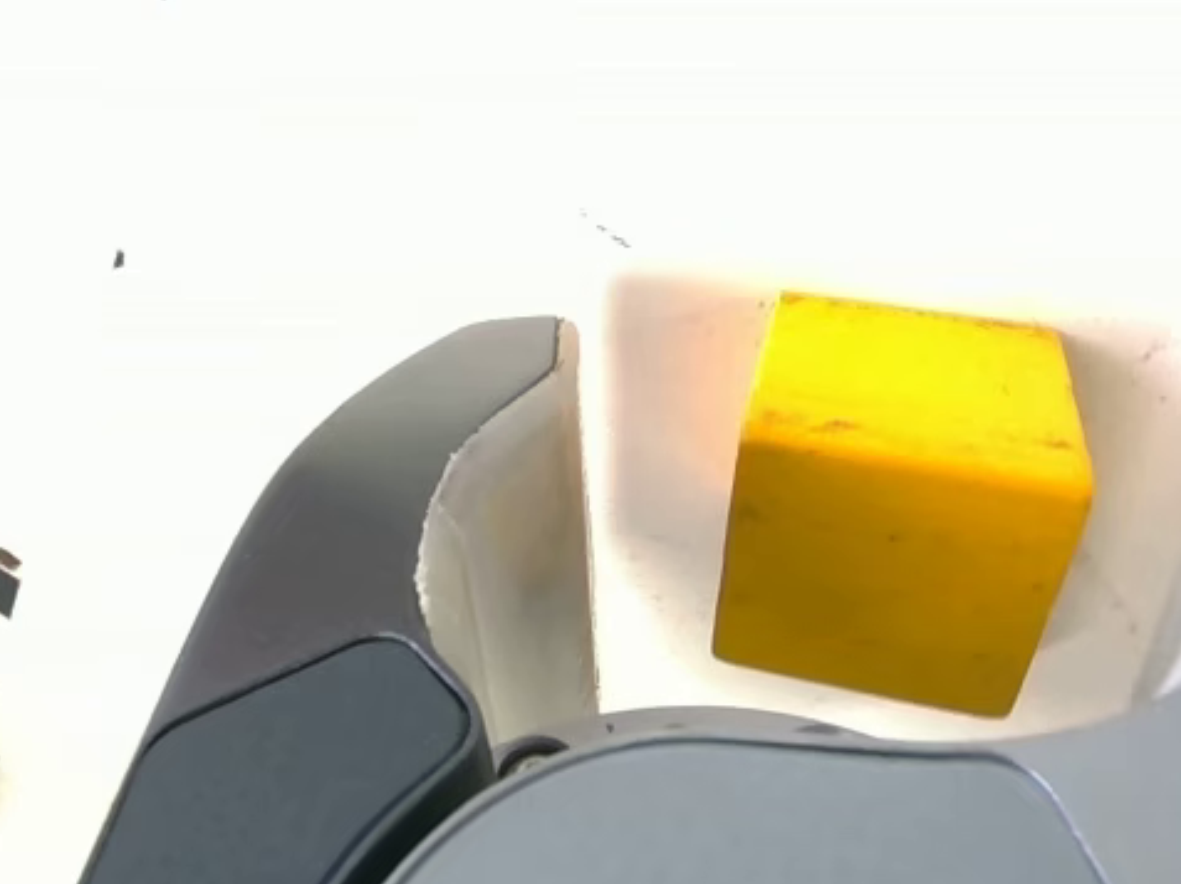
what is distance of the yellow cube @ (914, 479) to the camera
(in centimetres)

about 11.6 cm

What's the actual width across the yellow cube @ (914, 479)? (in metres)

about 0.041 m

